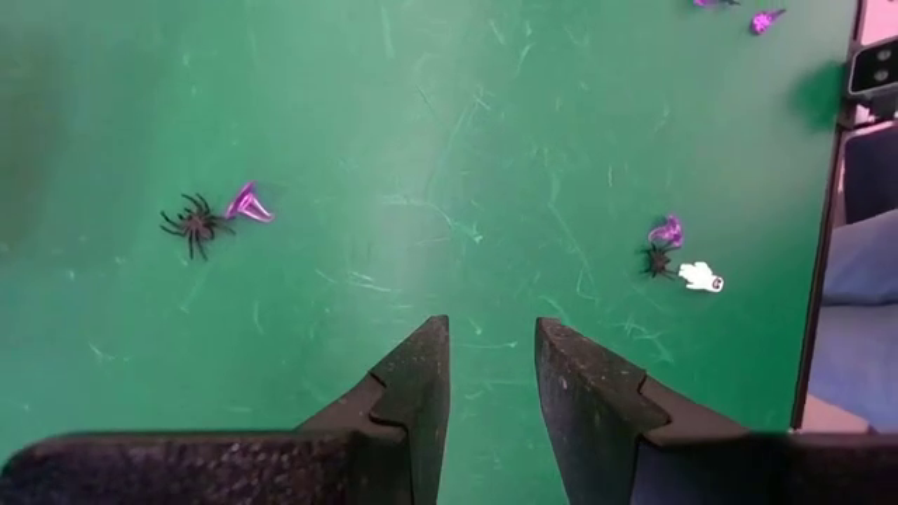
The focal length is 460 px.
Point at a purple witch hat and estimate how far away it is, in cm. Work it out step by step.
Location: (244, 205)
Edges: (249, 216), (253, 181)
Span in the image = √((253 − 249)² + (216 − 181)²) = 35 px
Physical span ≈ 1.9 cm
Depth = focal length × physical span / span in the image = 460 × 1.9 / 35 = 25.0 cm
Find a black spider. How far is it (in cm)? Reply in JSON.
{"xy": [655, 253], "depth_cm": 33.1}
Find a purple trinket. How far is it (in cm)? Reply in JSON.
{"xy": [762, 25], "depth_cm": 36.5}
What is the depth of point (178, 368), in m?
0.235
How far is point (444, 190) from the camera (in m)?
0.282
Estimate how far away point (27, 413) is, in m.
0.215
